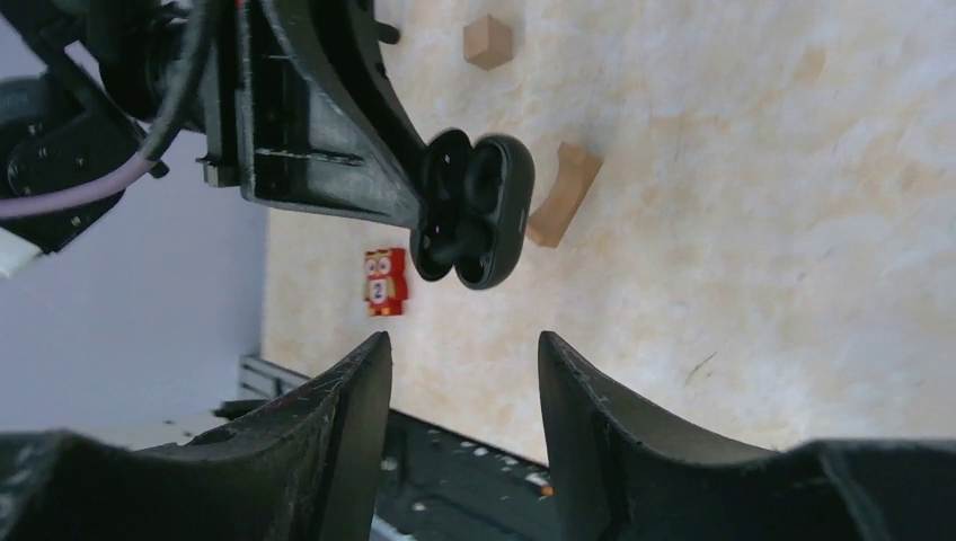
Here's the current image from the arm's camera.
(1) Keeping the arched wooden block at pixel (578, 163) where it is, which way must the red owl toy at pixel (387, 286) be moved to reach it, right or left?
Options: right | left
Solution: right
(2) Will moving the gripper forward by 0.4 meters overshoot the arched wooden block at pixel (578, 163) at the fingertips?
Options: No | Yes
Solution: Yes
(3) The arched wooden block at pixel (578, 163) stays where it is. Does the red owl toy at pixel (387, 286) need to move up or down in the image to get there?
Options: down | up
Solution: up
